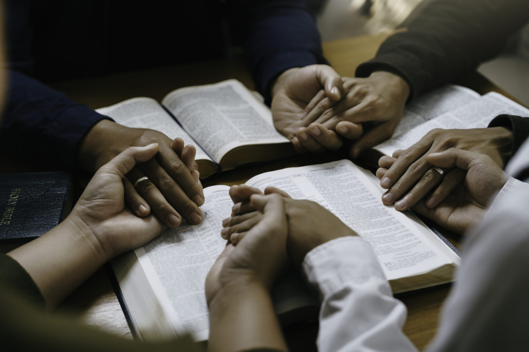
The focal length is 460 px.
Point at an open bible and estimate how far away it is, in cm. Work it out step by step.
Location: (198, 247)
Edge pixels: (119, 286), (420, 220)
Apparent size = √((420 - 119)² + (286 - 220)²) = 308 px
Physical size ≈ 34.0 cm
Depth = focal length × physical size / apparent size = 460 × 34.0 / 308 = 50.8 cm
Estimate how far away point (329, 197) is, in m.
0.58
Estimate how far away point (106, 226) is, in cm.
51.2
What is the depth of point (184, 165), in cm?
57.3
